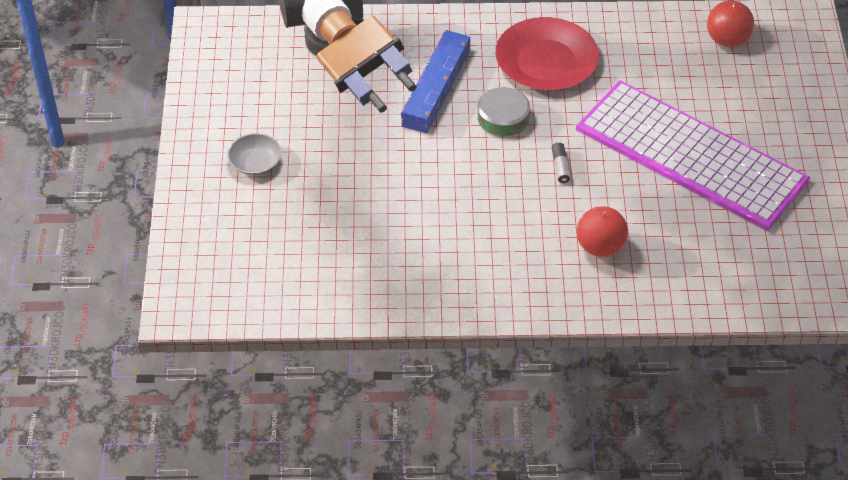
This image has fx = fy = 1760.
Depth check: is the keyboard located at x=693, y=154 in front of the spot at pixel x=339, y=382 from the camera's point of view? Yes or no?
yes
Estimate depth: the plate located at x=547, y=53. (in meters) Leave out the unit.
2.97
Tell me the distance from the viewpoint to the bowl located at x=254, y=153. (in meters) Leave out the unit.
2.83
